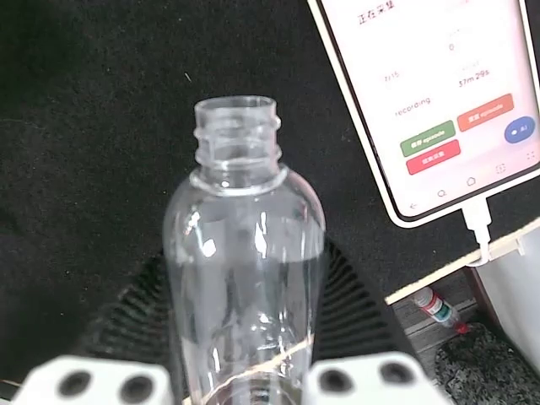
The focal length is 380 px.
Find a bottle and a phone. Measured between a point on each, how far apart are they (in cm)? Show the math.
Bottle: at (426, 299), depth ~ 139.6 cm
Phone: at (437, 76), depth ~ 15.8 cm
Gap in the image plane ~ 66.3 cm
Depth gap = 139.6 - 15.8 = 123.8 cm
Total distance = sqrt(gap in the image plane**2 + depth gap**2) = sqrt(66.3**2 + 123.8**2) = 140.4 cm
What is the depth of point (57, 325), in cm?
20.3
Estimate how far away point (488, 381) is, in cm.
119.3
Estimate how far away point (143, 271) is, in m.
0.111
